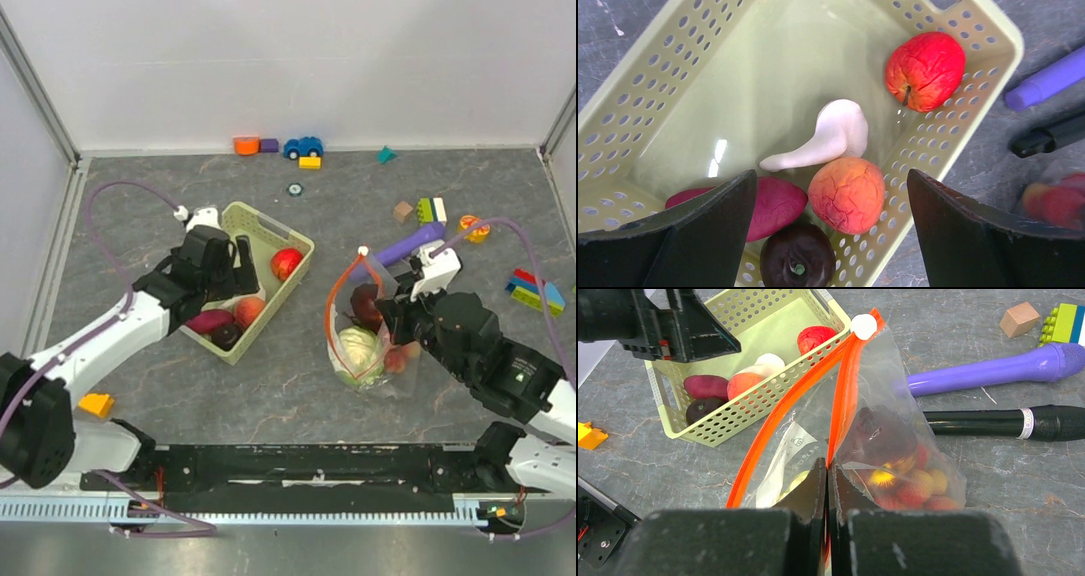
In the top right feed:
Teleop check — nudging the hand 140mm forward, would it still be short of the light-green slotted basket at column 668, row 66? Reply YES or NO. NO
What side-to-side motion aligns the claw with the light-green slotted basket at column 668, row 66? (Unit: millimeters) 111mm left, roughly.
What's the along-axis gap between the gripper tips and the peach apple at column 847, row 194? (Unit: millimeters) Roughly 14mm.
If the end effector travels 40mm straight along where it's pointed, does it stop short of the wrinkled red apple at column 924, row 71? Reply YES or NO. YES
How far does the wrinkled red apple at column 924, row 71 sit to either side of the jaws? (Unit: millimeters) 72mm right, approximately.
